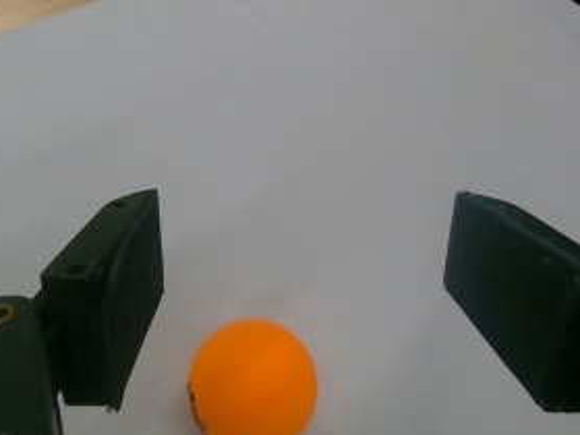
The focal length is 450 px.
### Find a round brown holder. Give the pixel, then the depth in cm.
This photo doesn't show any round brown holder.

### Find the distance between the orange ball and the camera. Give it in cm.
12.6 cm

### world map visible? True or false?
false

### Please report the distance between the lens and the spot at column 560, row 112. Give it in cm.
28.5 cm

